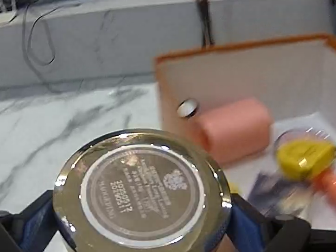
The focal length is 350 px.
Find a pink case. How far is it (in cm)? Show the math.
Position in the image: (235, 129)
Opposite edges: (225, 104), (243, 160)
Size in pixels = sqrt((243 - 225)**2 + (160 - 104)**2) = 59 px
Real size ~ 6.3 cm
Distance = focal length * real size / size in pixels = 350 * 6.3 / 59 = 37.4 cm
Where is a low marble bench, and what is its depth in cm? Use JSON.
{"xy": [79, 27], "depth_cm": 138.4}
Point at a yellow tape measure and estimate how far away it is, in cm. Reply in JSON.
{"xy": [306, 157], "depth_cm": 30.1}
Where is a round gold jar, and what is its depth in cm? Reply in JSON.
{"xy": [142, 203], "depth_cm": 11.7}
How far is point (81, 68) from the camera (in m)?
1.485
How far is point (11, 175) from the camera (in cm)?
39.6
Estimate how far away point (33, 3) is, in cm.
155.2
